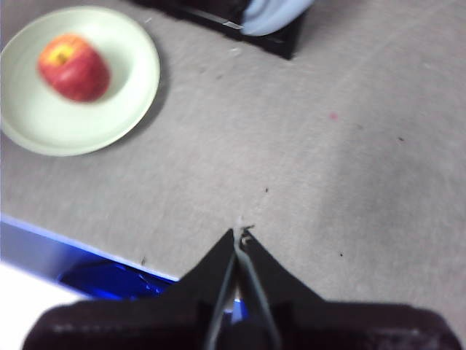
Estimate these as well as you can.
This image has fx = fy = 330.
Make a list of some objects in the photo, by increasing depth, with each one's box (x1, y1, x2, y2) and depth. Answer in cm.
red apple: [37, 34, 110, 101], 35.6 cm
light green plate: [1, 7, 160, 156], 40.5 cm

